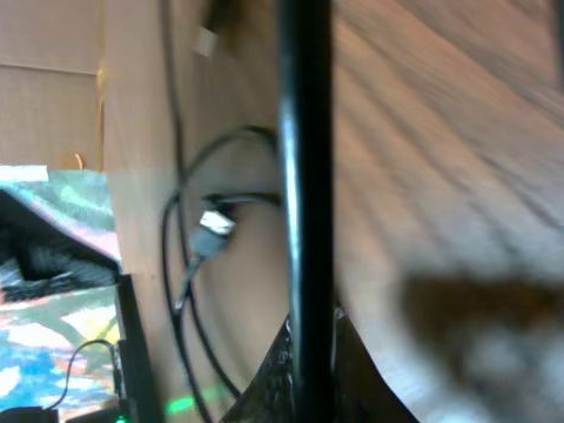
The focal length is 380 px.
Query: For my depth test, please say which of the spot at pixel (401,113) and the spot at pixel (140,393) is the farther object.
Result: spot at pixel (140,393)
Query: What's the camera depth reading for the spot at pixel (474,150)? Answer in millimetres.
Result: 79
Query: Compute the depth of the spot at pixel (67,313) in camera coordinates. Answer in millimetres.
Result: 1114
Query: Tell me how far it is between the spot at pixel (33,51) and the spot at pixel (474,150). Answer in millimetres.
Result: 791
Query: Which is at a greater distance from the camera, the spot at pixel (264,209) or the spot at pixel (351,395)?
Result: spot at pixel (264,209)
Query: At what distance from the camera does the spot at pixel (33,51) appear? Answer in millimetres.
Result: 669
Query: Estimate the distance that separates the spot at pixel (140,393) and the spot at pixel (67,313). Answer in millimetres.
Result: 807
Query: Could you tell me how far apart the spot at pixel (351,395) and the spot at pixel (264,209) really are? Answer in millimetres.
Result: 114
